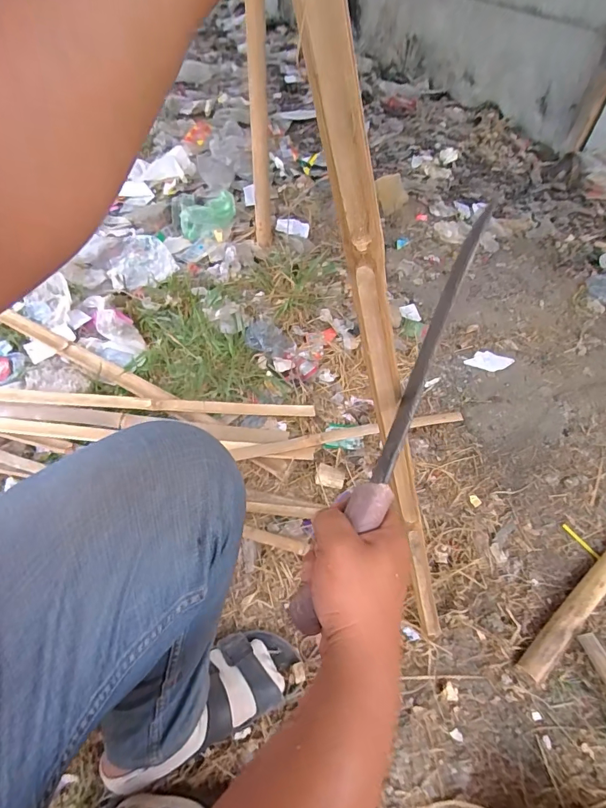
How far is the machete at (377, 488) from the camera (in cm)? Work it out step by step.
Endpoints: (494, 207), (293, 624)
Physical size ≈ 39.1 cm
Apparent size = √((494 − 293)² + (624 − 207)²) = 463 px
Focal length ≈ 420 px
Depth = focal length × physical size ÷ apparent size = 420 × 39.1 ÷ 463 = 35.5 cm
